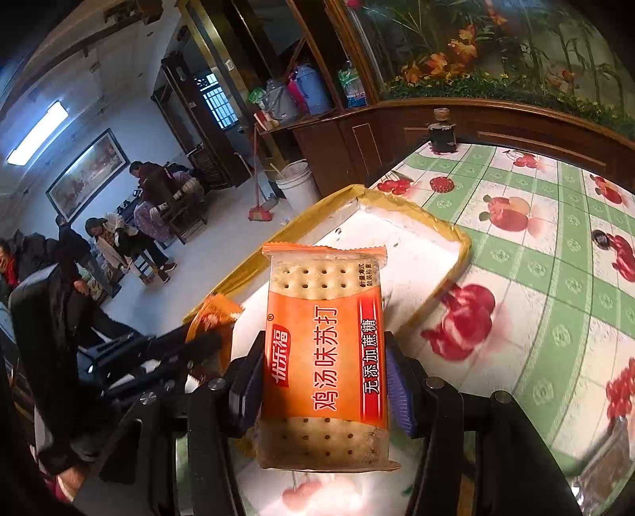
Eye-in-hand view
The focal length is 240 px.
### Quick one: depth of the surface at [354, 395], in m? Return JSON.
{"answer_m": 0.09}

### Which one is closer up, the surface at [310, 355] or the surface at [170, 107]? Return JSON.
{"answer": "surface at [310, 355]"}

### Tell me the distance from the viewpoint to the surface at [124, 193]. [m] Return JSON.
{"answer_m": 3.20}

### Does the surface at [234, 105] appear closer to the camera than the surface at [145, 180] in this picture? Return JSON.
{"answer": true}

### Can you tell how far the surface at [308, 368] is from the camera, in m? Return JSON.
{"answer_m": 0.10}

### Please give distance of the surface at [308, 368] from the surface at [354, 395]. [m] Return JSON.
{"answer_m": 0.02}

